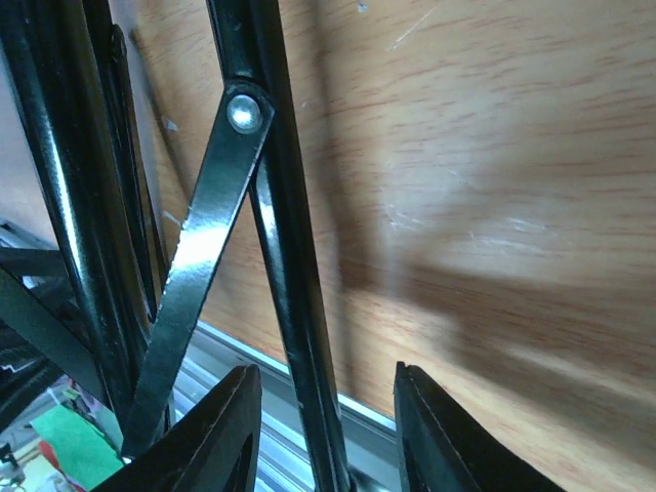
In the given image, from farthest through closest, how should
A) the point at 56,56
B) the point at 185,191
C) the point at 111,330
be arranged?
the point at 185,191 > the point at 111,330 > the point at 56,56

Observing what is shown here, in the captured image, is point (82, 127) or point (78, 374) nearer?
point (82, 127)

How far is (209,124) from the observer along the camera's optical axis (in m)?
0.126

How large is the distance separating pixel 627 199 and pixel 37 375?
202mm

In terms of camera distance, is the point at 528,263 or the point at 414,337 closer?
the point at 528,263

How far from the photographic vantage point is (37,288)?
190 millimetres

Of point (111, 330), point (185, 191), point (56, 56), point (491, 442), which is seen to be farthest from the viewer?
point (185, 191)

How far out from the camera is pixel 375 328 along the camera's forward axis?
0.376ft

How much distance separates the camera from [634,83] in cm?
5.5

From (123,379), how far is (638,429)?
137mm

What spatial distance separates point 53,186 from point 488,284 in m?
0.107

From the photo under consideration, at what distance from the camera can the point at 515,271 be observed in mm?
79

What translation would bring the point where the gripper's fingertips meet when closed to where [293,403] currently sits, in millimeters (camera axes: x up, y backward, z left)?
(-35, -78, 14)

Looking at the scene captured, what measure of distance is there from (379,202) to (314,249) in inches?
0.74

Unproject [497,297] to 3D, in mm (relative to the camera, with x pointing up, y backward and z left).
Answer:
(-11, -84, -36)

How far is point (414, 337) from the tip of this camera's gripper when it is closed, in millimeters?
27

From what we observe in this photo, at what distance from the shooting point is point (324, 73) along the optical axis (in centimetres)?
8.9

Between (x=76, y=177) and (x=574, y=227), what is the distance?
0.368 ft

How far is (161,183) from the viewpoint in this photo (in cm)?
16.7

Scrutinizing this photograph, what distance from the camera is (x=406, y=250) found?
0.313 ft

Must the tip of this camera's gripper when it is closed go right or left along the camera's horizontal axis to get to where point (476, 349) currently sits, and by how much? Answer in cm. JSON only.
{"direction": "right", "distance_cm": 3.5}

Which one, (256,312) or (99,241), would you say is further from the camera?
(256,312)

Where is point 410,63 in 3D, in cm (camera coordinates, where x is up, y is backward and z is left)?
(3.4, -7.5, -1.6)

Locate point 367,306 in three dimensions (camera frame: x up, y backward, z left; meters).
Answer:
(-0.018, -0.113, -0.012)

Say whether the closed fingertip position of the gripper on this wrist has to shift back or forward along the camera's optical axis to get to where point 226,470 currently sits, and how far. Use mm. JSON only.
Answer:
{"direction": "back", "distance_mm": 28}

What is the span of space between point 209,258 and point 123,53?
0.085 metres

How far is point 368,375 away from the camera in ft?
0.416
